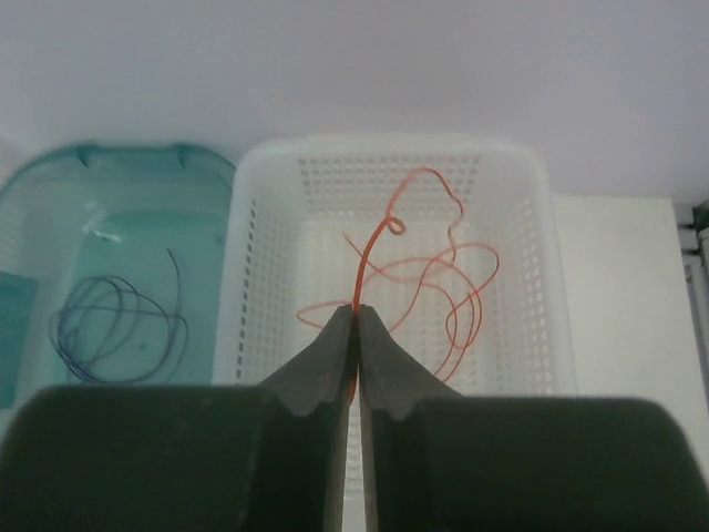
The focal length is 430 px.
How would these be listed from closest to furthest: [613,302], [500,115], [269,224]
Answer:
[500,115]
[269,224]
[613,302]

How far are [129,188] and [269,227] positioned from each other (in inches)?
6.66

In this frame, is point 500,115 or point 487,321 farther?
point 487,321

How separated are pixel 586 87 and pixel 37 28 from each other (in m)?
0.373

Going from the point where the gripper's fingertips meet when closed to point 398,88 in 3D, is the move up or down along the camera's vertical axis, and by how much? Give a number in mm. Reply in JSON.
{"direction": "up", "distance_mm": 153}

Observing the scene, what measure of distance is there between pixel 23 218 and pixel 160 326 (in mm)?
167

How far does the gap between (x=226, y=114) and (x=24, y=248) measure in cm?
25.0

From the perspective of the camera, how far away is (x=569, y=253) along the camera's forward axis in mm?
444

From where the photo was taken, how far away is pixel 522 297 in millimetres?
368

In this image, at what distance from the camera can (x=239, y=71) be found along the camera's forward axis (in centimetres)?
30.7

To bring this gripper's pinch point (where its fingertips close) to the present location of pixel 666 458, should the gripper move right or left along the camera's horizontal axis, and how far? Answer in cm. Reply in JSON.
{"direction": "right", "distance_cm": 2.4}

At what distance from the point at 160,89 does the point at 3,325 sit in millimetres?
265

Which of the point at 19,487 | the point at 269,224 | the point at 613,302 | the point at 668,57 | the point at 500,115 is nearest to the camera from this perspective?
the point at 19,487

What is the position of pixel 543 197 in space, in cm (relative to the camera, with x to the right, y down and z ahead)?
(15.4, -6.1, 35.2)

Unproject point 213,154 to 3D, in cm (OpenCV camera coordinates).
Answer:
(-13.2, -10.9, 39.9)

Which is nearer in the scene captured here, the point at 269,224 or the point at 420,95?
the point at 420,95

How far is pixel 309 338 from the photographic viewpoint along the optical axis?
0.423 meters

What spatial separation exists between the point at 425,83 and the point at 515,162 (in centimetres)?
11.2

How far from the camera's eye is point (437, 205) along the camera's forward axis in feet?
1.435

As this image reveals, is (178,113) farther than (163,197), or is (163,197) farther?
(163,197)

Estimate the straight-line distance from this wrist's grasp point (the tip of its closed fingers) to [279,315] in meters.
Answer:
0.264

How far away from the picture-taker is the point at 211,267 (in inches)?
17.66

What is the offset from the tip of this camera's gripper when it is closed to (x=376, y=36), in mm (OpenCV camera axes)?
(14, -167, 122)

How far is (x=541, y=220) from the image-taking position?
34.9 cm

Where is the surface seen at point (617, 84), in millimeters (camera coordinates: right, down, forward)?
(185, -132, 303)

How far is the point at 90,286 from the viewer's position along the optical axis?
0.450 metres

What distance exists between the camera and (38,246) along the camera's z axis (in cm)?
43.1
